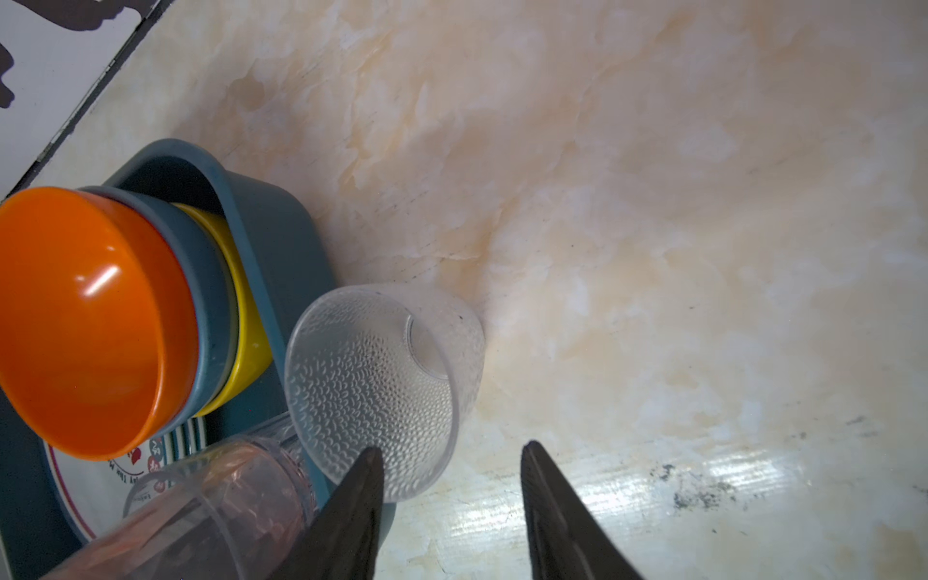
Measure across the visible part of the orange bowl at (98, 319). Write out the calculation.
Real size ≈ 10.8 cm
Edges: (99, 196), (99, 460)
Apparent size = 460 − 196 = 264 px
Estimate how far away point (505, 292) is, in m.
0.176
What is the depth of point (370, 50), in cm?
19.5
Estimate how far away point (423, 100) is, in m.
0.185
